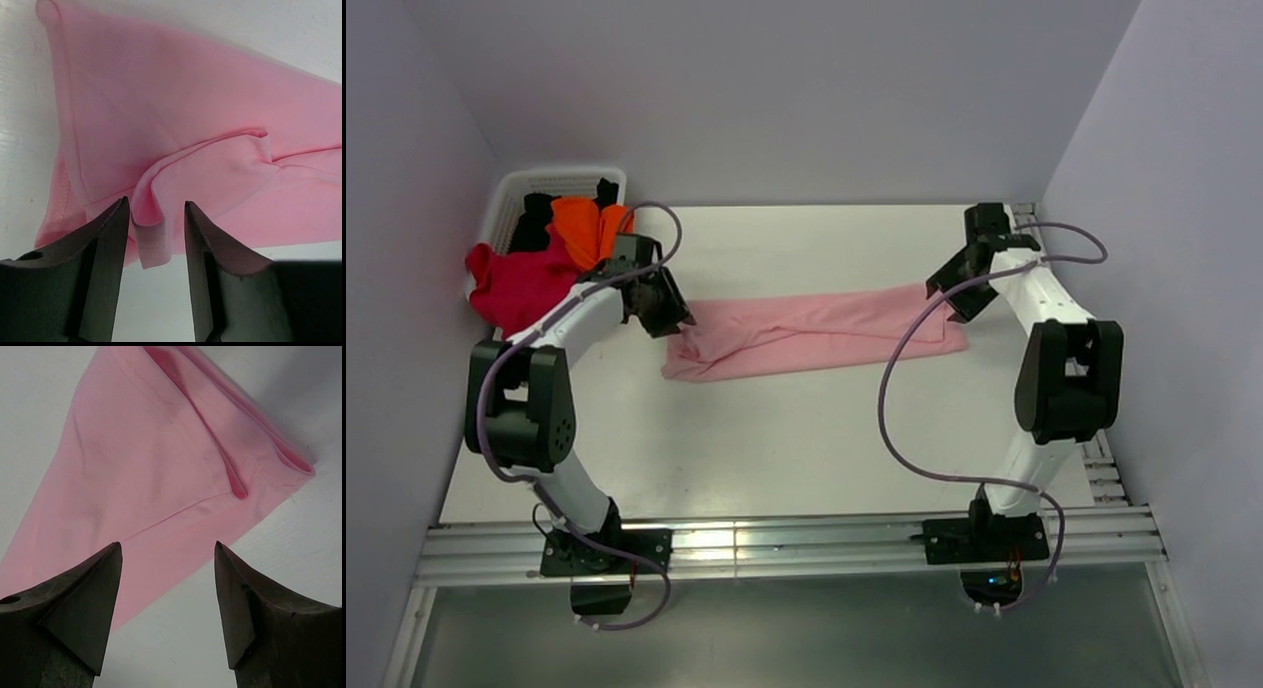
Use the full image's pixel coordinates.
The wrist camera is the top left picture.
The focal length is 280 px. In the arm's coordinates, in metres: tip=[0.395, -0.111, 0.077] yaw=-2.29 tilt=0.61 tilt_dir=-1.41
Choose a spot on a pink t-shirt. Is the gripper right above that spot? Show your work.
Pink t-shirt: at (225, 136)
Spot straight below the gripper: (126, 167)
Gap right in the image ≈ 0.080 m
Gap up in the image ≈ 0.014 m
Image right, in the arm's axes = (cos(yaw), sin(yaw)) = (cos(-2.29), sin(-2.29)) = (-0.659, -0.752)
Image up, in the arm's axes = (-sin(yaw), cos(yaw)) = (0.752, -0.659)
Move = gap right × image right + gap up × image up = 0.080 × (-0.659, -0.752) + 0.014 × (0.752, -0.659) = (-0.042, -0.069) m
Goal = tip + move = (0.395, -0.111) + (-0.042, -0.069) = (0.353, -0.180) m
Distance to move = √((-0.042)² + (-0.069)²) = 0.081 m
Lined up (within 0.02 m)? 0.081 ≥ 0.02, so no
